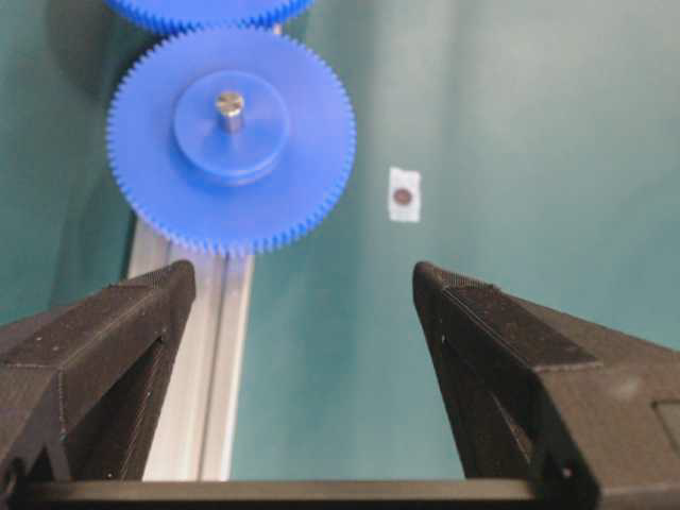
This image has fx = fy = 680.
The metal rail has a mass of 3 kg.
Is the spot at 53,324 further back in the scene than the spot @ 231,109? no
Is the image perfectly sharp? No, the image looks somewhat soft and blurry.
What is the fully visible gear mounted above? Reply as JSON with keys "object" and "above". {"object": "blue gear", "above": "silver metal rail"}
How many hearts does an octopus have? An octopus has three hearts.
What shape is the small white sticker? The small white sticker is rectangular.
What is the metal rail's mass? 3 kg
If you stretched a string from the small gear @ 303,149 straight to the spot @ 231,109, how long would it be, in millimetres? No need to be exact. 45 mm
